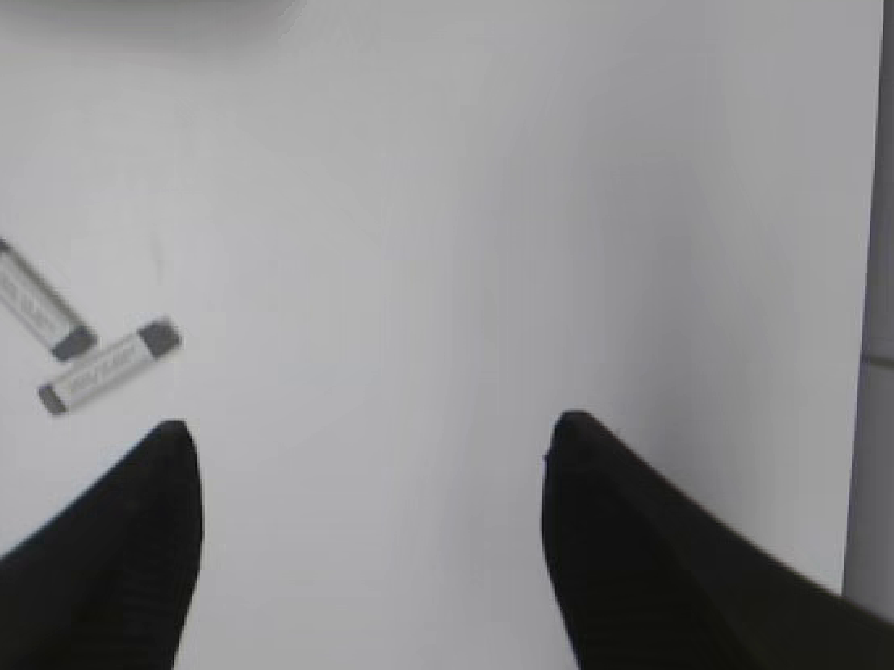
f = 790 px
### Distance the end effector must still advance to draw level with the eraser at 2,268, in cm? Answer in a sentence.
The remaining forward travel before the fingers are even with the eraser at 2,268 is 21.9 centimetres.

### how much left or right till im lined up with the eraser at 2,268
Give it in cm. Answer in a sentence.
Centering the tool tip on the eraser at 2,268 calls for a sideways translation of 15.5 centimetres left.

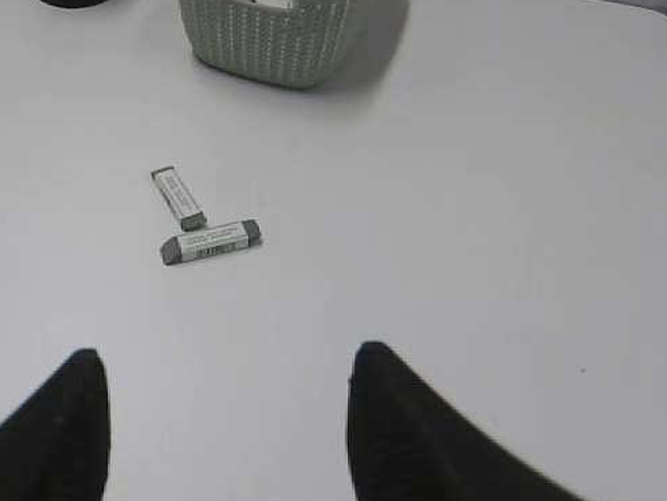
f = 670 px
### Distance the end effector must still advance to draw level with the basket at 293,47, in cm? Answer in a sentence.
The remaining forward travel before the fingers are even with the basket at 293,47 is 41.4 centimetres.

### how much left or right till im lined up with the eraser at 235,236
Give it in cm. Answer in a sentence.
Centering the tool tip on the eraser at 235,236 calls for a sideways translation of 0.6 centimetres right.

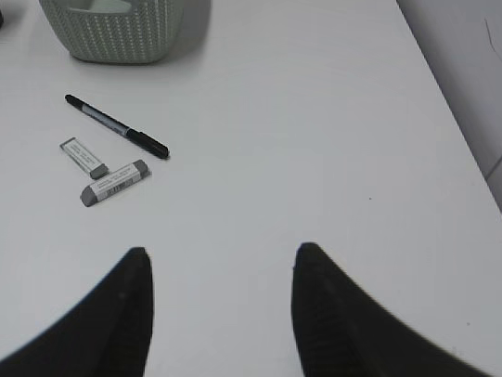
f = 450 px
### Distance the end effector must still advance to draw level with the basket at 108,19, in cm? Answer in a sentence.
The remaining forward travel before the fingers are even with the basket at 108,19 is 39.9 centimetres.

### how much left or right till im lined up with the basket at 108,19
Give it in cm. Answer in a sentence.
Centering the tool tip on the basket at 108,19 calls for a sideways translation of 11.2 centimetres left.

